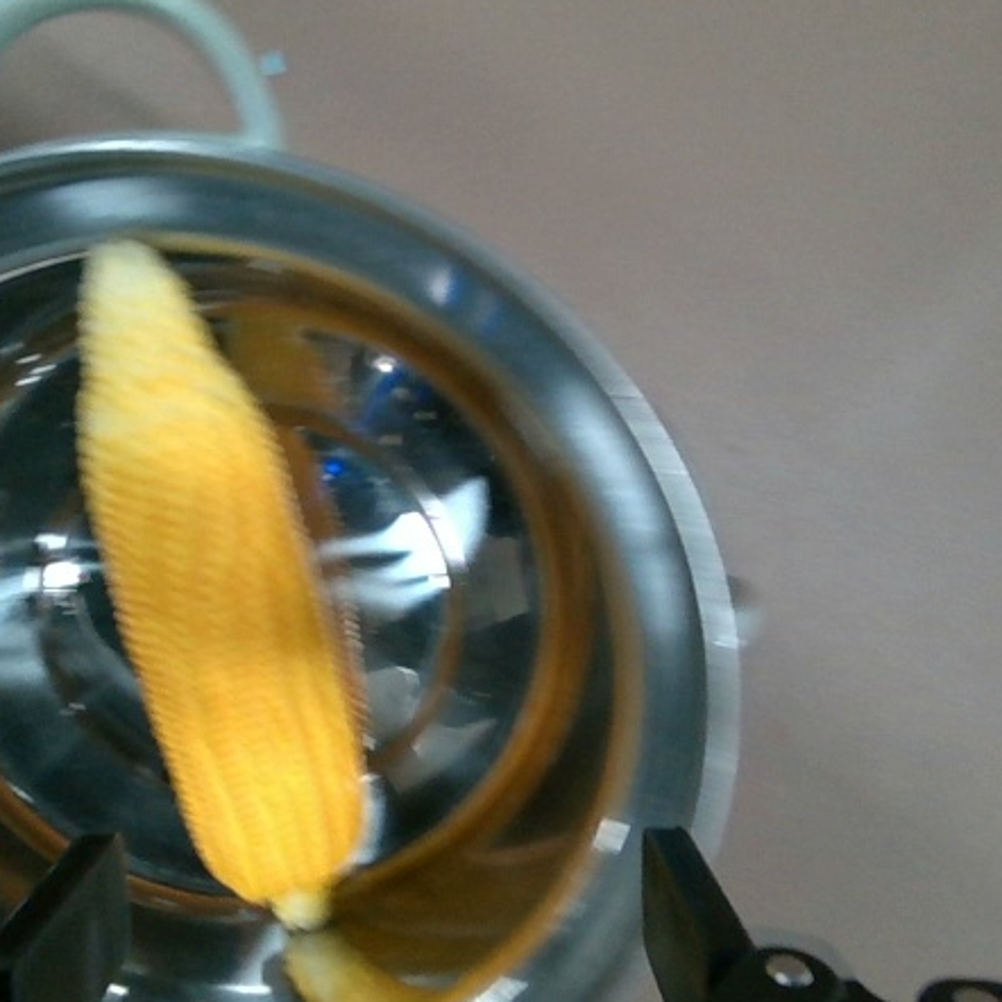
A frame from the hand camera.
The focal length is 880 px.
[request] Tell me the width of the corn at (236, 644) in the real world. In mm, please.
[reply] 44 millimetres
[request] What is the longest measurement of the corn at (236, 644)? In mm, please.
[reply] 177 millimetres
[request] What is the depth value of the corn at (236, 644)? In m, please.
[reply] 0.198 metres
